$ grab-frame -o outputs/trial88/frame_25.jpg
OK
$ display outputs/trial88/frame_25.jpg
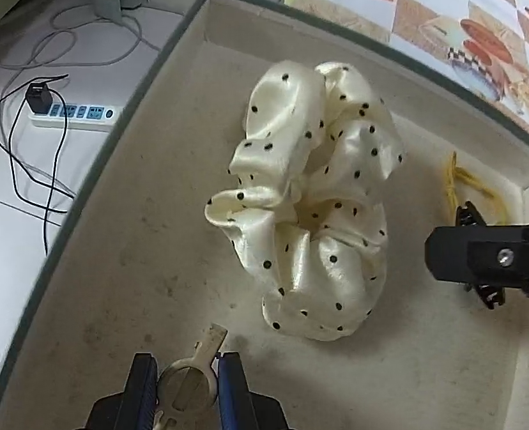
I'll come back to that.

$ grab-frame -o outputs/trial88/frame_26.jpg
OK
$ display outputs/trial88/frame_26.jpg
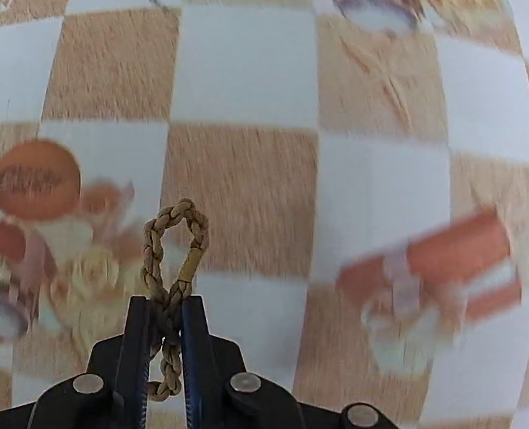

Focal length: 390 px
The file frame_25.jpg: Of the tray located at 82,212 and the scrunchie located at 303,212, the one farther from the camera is the scrunchie.
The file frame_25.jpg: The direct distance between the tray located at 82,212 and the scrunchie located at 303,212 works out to 2.8 inches.
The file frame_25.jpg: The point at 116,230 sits 5.5 inches from the camera.
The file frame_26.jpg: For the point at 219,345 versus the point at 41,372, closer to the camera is the point at 219,345.
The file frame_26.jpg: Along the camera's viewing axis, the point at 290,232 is 6.4 inches out.
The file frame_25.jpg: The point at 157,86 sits 5.6 inches from the camera.
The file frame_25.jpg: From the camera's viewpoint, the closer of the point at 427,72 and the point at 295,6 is the point at 427,72.
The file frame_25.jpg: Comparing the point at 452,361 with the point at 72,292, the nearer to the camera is the point at 72,292.
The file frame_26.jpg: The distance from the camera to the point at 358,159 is 6.5 inches.
